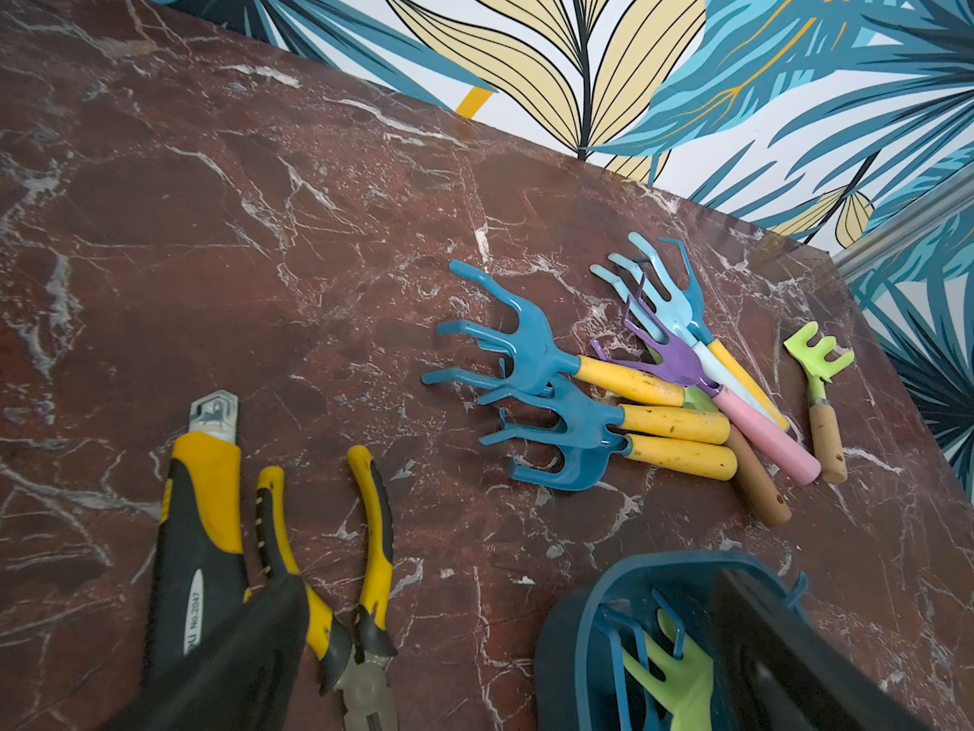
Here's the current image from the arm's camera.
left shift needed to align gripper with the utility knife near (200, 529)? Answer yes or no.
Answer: yes
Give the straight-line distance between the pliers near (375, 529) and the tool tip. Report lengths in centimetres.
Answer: 14.5 centimetres
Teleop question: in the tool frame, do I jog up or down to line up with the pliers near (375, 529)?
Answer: down
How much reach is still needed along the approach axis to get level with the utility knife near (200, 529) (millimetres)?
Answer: 70 millimetres
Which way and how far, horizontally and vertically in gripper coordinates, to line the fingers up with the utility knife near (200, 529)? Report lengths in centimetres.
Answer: left: 13.4 centimetres, down: 6.1 centimetres
